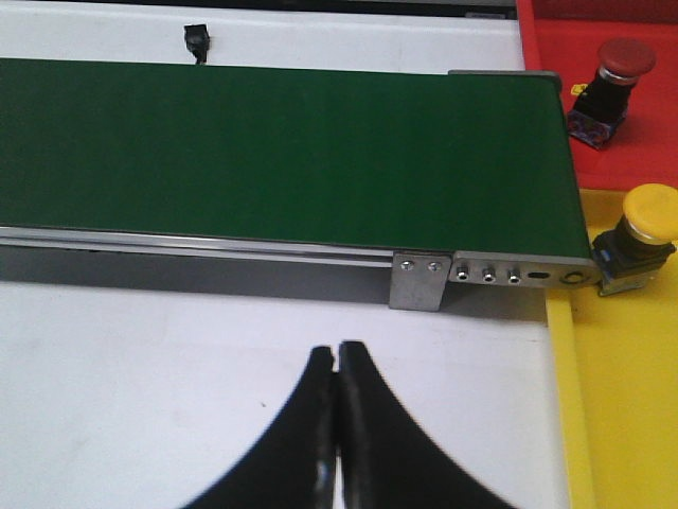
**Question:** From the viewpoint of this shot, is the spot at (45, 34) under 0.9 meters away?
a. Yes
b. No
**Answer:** a

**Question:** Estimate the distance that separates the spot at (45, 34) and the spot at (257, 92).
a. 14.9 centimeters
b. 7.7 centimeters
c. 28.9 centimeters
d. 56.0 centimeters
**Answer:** c

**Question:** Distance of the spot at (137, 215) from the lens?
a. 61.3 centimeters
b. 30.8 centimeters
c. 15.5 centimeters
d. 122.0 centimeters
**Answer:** b

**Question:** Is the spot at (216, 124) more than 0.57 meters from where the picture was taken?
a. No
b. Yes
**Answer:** a

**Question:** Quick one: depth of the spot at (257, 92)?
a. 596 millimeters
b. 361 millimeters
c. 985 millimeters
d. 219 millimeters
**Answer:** b

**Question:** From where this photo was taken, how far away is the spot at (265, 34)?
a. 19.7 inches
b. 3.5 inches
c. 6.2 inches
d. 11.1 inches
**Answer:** a

